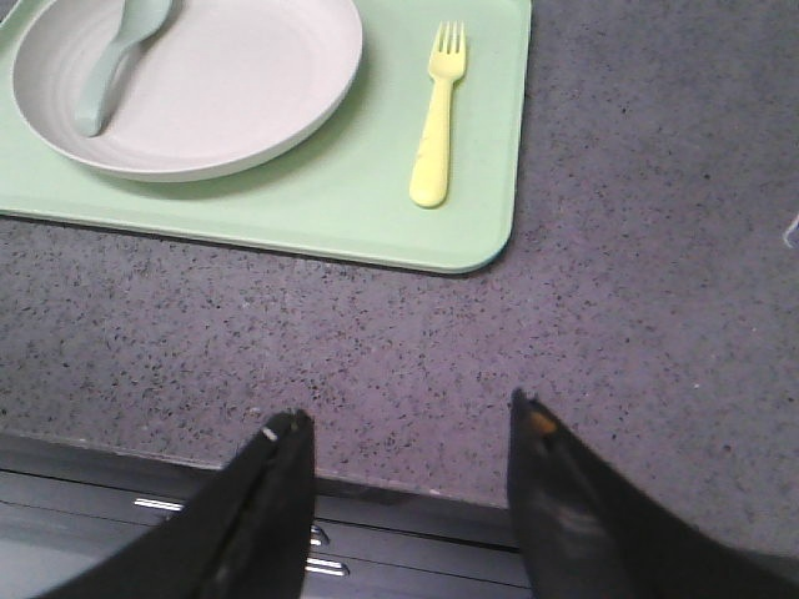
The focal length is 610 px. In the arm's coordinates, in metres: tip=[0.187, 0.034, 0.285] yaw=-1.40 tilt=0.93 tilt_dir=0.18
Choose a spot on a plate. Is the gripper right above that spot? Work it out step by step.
Plate: at (240, 77)
Going straight down, the gripper lands at: (422, 585)
Offset right in the picture ≈ -0.114 m
Offset up in the picture ≈ 0.318 m
Picture right, in the arm's axes = (cos(yaw), sin(yaw)) = (cos(-1.40), sin(-1.40)) = (0.170, -0.985)
Picture up, in the arm's axes = (-sin(yaw), cos(yaw)) = (0.985, 0.170)
Move = offset right * picture right + offset up * picture up = -0.114 * (0.170, -0.985) + 0.318 * (0.985, 0.170) = (0.294, 0.166) m
New position = tip + move = (0.187, 0.034) + (0.294, 0.166) = (0.481, 0.200) m
Length of the move = sqrt(0.294^2 + 0.166^2) = 0.338 m
Lined up (within 0.02 m)? 0.338 >= 0.02, so no
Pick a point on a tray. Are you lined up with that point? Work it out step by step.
Tray: at (331, 199)
Going straight down, the gripper lands at: (422, 585)
Offset right in the picture ≈ -0.048 m
Offset up in the picture ≈ 0.212 m
Picture right, in the arm's axes = (cos(yaw), sin(yaw)) = (cos(-1.40), sin(-1.40)) = (0.170, -0.985)
Picture up, in the arm's axes = (-sin(yaw), cos(yaw)) = (0.985, 0.170)
Move = offset right * picture right + offset up * picture up = -0.048 * (0.170, -0.985) + 0.212 * (0.985, 0.170) = (0.201, 0.083) m
New position = tip + move = (0.187, 0.034) + (0.201, 0.083) = (0.388, 0.117) m
Length of the move = sqrt(0.201^2 + 0.083^2) = 0.217 m
Lined up (within 0.02 m)? 0.217 >= 0.02, so no
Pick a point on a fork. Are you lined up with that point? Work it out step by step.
Fork: at (447, 55)
Going straight down, the gripper lands at: (422, 585)
Offset right in the picture ≈ 0.030 m
Offset up in the picture ≈ 0.335 m
Picture right, in the arm's axes = (cos(yaw), sin(yaw)) = (cos(-1.40), sin(-1.40)) = (0.170, -0.985)
Picture up, in the arm's axes = (-sin(yaw), cos(yaw)) = (0.985, 0.170)
Move = offset right * picture right + offset up * picture up = 0.030 * (0.170, -0.985) + 0.335 * (0.985, 0.170) = (0.335, 0.027) m
New position = tip + move = (0.187, 0.034) + (0.335, 0.027) = (0.522, 0.061) m
Length of the move = sqrt(0.335^2 + 0.027^2) = 0.336 m
Lined up (within 0.02 m)? 0.336 >= 0.02, so no
